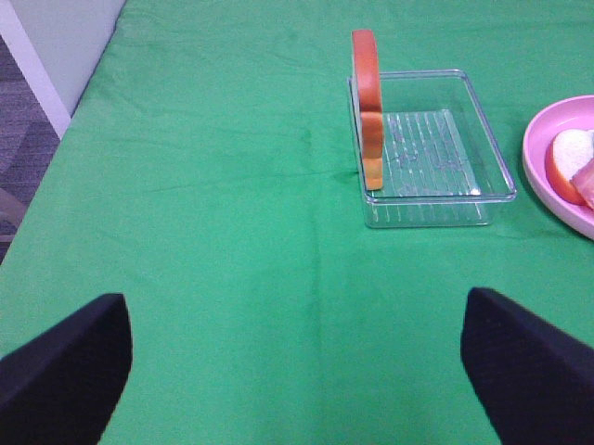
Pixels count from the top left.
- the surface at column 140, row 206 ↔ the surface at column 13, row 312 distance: 14 cm
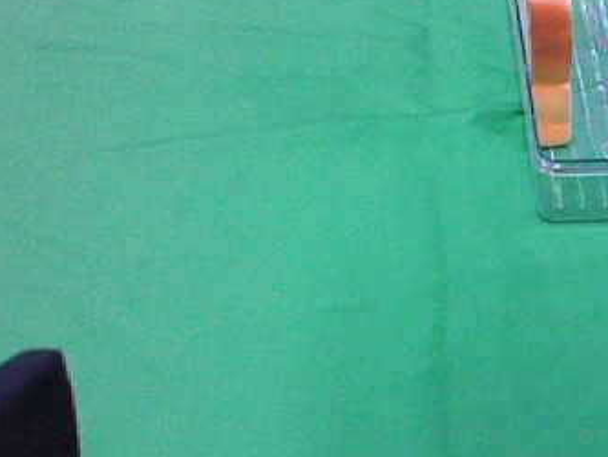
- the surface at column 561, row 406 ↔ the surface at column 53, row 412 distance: 30 cm
